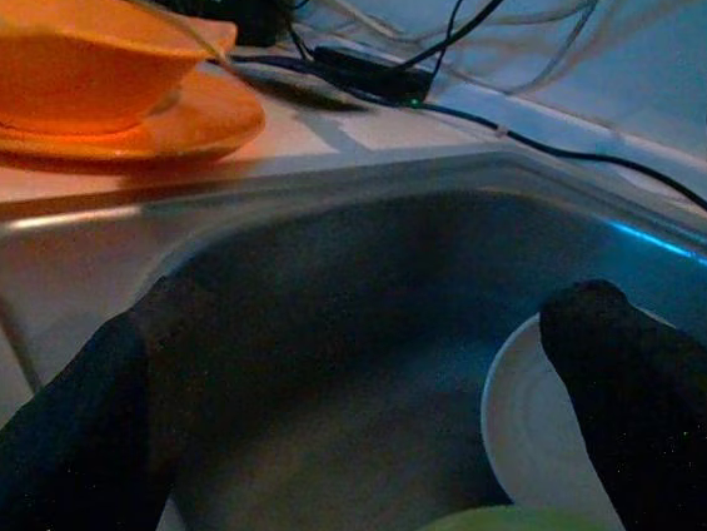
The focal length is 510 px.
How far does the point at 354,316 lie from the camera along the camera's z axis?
323 mm

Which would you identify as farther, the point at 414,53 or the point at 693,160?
the point at 414,53

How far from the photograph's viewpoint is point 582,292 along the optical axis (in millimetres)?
90

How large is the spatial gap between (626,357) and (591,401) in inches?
0.51

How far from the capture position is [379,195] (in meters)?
0.304

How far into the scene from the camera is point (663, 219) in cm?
35.2

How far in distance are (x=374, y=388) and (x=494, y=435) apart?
8.8cm

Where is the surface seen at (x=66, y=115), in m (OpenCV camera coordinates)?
(-0.143, -0.075, 0.250)

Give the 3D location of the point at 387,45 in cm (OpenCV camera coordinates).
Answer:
(3.9, -25.5, 58.2)

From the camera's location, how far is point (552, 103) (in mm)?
471

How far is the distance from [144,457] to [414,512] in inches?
11.42

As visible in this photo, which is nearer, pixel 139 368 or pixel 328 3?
pixel 139 368

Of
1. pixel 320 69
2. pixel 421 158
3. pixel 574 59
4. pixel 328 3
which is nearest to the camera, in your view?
pixel 421 158

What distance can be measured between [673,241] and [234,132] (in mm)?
296

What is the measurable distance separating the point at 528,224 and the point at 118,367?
0.342m

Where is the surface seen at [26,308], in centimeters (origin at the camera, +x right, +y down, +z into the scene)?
(-10.2, 1.3, 15.7)

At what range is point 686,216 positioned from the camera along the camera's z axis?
0.378 m

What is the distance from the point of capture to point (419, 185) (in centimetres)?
33.2

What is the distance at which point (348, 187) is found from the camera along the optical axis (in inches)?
11.81

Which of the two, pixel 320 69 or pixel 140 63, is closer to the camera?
pixel 140 63

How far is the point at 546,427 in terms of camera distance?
342 mm

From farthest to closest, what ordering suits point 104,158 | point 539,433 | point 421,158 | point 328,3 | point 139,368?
point 328,3
point 421,158
point 539,433
point 104,158
point 139,368

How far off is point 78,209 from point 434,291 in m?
0.238
